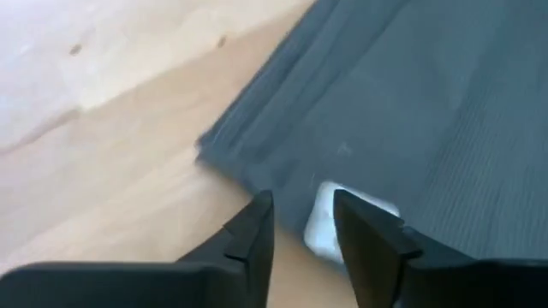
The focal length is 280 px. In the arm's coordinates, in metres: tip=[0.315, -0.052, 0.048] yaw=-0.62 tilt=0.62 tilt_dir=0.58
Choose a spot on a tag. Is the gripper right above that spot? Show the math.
Tag: at (324, 224)
Going straight down, the gripper lands at: (268, 209)
Offset right in the image ≈ 0.029 m
Offset up in the image ≈ -0.008 m
Image right, in the arm's axes = (cos(yaw), sin(yaw)) = (cos(-0.62), sin(-0.62)) = (0.814, -0.581)
Image up, in the arm's axes = (-sin(yaw), cos(yaw)) = (0.581, 0.814)
Move = offset right * image right + offset up * image up = 0.029 * (0.814, -0.581) + (-0.008) * (0.581, 0.814) = (0.019, -0.023) m
Goal = tip + move = (0.315, -0.052) + (0.019, -0.023) = (0.334, -0.075) m
Length of the move = sqrt(0.019^2 + (-0.023)^2) = 0.030 m
Lined up (within 0.02 m)? 0.030 >= 0.02, so no
